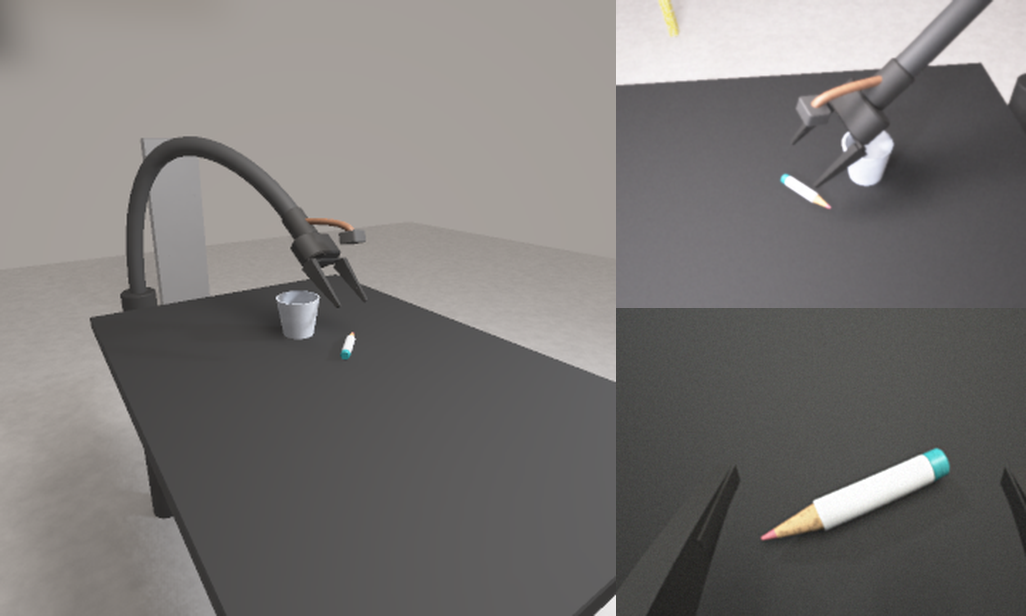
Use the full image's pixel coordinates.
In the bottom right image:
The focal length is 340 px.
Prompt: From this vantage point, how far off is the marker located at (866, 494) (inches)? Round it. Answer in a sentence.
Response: The marker located at (866, 494) has a depth from the camera of 7 in.

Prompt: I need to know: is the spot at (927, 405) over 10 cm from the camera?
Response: Yep

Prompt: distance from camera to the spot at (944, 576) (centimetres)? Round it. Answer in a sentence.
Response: Measured from the camera, the spot at (944, 576) is 19 cm away.

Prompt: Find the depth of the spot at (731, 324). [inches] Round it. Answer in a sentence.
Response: The z-distance from the camera to the spot at (731, 324) is 9 in.

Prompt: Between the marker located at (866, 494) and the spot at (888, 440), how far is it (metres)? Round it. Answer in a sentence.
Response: Measured point to point, the spot at (888, 440) and the marker located at (866, 494) are 0.04 m apart.

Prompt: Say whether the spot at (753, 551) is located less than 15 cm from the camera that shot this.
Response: Nope

